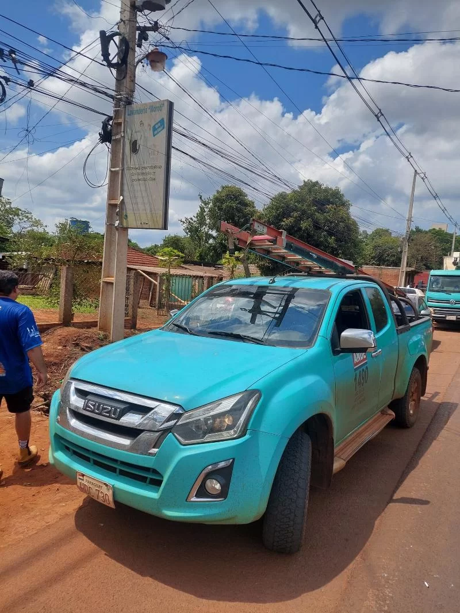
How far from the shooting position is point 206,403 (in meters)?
2.50

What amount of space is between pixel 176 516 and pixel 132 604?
0.51m

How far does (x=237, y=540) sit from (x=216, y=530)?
185mm

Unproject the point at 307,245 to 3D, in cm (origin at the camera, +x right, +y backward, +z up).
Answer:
(168, -947, 132)

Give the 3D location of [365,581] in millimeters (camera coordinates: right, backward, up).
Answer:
(812, -2607, -1646)

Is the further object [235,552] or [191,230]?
[191,230]

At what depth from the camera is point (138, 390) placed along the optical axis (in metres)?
2.60

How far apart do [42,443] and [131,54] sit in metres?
7.30

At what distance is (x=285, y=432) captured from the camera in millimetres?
2576

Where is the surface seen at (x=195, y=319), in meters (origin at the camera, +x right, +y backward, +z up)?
(-0.33, -4.09, -0.12)

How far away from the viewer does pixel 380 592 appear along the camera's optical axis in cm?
252

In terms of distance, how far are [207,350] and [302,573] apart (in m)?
1.54

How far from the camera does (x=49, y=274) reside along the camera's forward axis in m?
12.5

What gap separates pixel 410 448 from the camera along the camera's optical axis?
476 cm

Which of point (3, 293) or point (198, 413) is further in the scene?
point (3, 293)

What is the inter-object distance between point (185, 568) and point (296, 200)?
21919 millimetres

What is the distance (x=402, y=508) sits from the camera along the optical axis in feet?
11.4

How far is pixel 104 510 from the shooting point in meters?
3.25

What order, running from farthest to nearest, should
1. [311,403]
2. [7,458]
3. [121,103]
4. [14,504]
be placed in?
[121,103] → [7,458] → [14,504] → [311,403]

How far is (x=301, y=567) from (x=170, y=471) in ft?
3.58

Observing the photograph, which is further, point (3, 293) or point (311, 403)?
point (3, 293)

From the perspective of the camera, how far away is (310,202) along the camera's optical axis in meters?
23.0

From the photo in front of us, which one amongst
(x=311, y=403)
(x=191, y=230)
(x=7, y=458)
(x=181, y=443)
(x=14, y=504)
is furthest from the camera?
(x=191, y=230)
